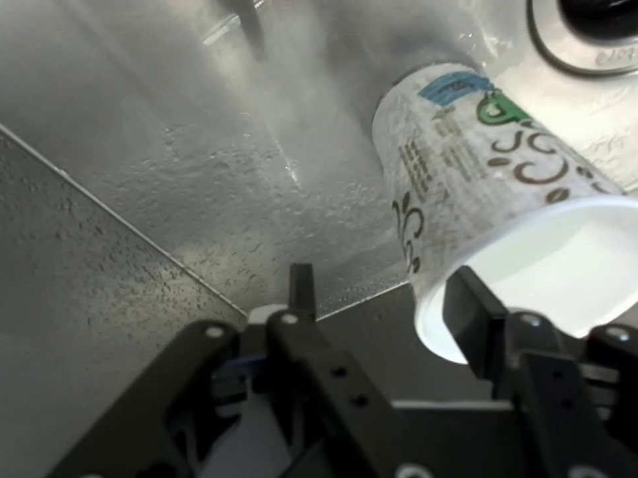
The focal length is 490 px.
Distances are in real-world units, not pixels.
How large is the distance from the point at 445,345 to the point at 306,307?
0.07 m

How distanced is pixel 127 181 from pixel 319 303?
159mm

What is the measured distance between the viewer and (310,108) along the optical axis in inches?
9.15

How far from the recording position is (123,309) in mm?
231

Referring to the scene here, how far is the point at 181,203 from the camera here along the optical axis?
0.26 metres

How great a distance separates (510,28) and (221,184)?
0.15 m

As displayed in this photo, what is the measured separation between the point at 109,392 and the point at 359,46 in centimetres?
18.3

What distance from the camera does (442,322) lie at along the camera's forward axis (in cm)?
17.6

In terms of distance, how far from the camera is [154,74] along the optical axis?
0.674 ft

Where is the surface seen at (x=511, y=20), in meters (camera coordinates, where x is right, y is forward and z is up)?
(0.084, 0.220, 0.096)

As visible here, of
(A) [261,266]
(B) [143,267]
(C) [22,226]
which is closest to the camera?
(C) [22,226]

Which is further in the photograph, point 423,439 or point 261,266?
point 261,266

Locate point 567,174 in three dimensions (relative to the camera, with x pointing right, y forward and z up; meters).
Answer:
(0.077, 0.157, 0.020)

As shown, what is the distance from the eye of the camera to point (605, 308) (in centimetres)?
19.0

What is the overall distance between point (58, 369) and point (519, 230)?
0.17 metres

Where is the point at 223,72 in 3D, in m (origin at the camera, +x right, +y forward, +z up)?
(-0.042, 0.211, 0.073)

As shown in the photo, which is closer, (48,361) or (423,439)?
(423,439)

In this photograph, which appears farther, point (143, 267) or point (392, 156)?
point (143, 267)

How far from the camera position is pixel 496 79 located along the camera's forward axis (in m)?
0.24

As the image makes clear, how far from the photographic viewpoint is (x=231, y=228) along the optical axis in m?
0.28

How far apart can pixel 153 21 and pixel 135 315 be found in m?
0.14

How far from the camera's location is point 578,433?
0.08m

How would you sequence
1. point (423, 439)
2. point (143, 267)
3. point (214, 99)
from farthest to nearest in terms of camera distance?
point (143, 267) → point (214, 99) → point (423, 439)
